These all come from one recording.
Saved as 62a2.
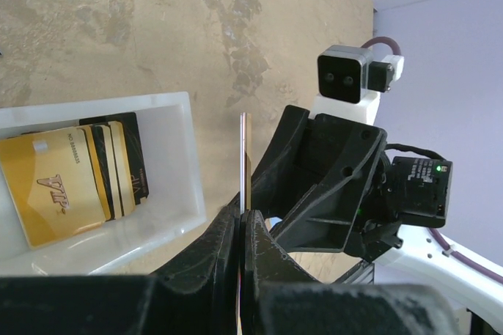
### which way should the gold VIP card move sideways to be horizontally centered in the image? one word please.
right

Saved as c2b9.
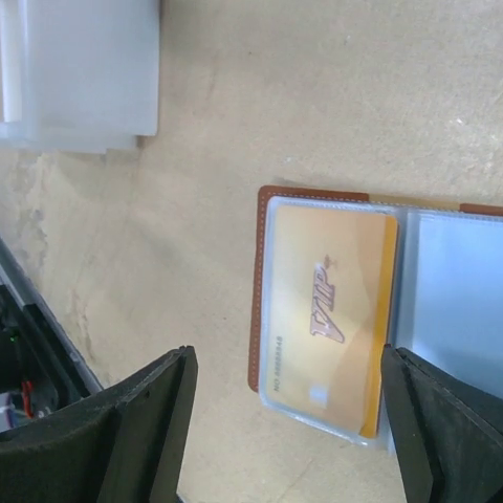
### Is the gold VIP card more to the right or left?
right

